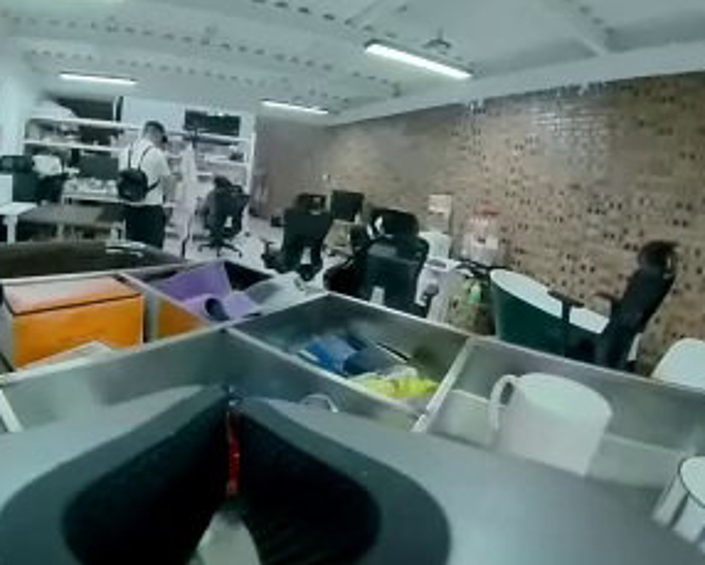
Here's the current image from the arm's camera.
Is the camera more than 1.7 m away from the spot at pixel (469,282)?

yes

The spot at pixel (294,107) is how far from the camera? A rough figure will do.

4.2 m

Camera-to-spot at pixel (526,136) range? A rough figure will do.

3.6 m

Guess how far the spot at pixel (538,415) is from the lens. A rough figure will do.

0.3 m

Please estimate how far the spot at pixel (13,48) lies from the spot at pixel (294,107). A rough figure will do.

3.5 m

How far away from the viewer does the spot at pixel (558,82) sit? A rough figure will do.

3.2 m

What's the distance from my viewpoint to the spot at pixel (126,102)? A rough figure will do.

3.4 m

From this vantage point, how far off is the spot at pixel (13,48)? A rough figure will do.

2.4 m

